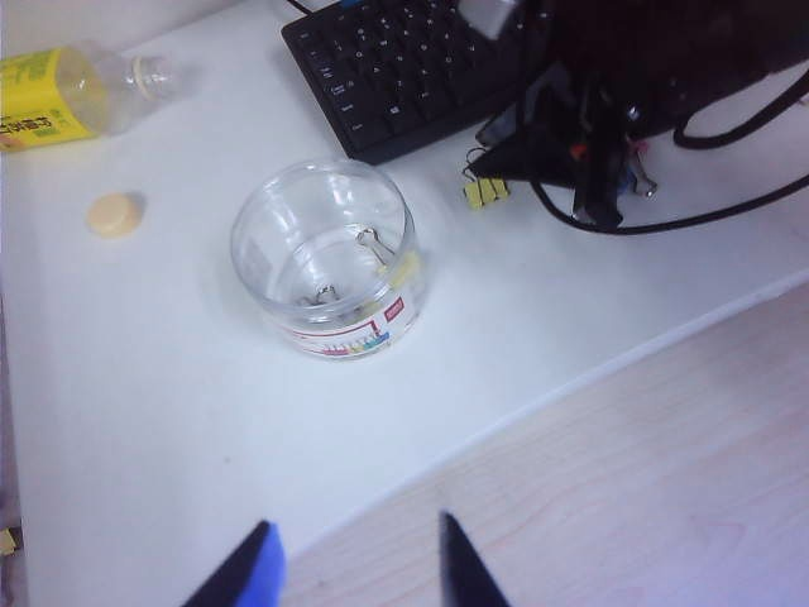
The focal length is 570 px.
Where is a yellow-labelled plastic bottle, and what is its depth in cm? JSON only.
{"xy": [66, 94], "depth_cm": 42.2}
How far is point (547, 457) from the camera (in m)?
0.36
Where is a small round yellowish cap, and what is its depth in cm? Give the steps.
Position in the image: (114, 215)
Opposite edges: (96, 233), (130, 199)
Size in the image = sqrt((130 - 96)**2 + (233 - 199)**2) = 48 px
Real size ~ 3.3 cm
Distance = focal length * real size / size in the image = 570 * 3.3 / 48 = 39.2 cm
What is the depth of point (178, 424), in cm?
33.9
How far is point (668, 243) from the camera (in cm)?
34.6
